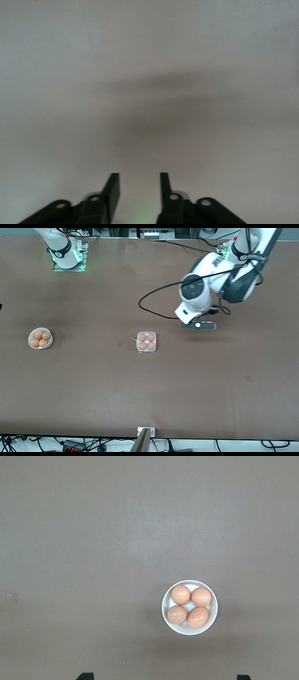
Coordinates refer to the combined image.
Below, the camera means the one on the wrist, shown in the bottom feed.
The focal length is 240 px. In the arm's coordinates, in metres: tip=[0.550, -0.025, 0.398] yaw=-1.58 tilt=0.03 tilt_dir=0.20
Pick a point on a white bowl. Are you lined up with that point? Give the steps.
White bowl: at (168, 604)
Where the gripper would land: (178, 605)
Error right in the picture ≈ -0.022 m
Error up in the picture ≈ 0.000 m
Picture right, in the arm's axes = (cos(yaw), sin(yaw)) = (cos(-1.58), sin(-1.58)) = (-0.009, -1.000)
Picture up, in the arm's axes = (-sin(yaw), cos(yaw)) = (1.000, -0.009)
Move = error right * picture right + error up * picture up = -0.022 * (-0.009, -1.000) + 0.000 * (1.000, -0.009) = (0.000, 0.022) m
New position = tip + move = (0.550, -0.025) + (0.000, 0.022) = (0.550, -0.003) m
Distance to move = sqrt(0.000^2 + 0.022^2) = 0.022 m
Lined up (within 0.02 m)? 0.022 >= 0.02, so no
